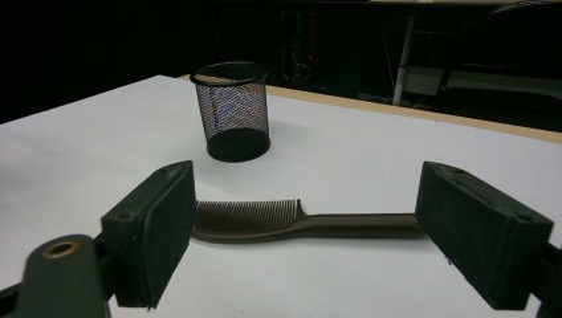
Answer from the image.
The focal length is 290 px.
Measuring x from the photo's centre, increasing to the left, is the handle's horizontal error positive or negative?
negative

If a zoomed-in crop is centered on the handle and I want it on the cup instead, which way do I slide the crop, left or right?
left

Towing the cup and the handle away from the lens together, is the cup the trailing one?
no

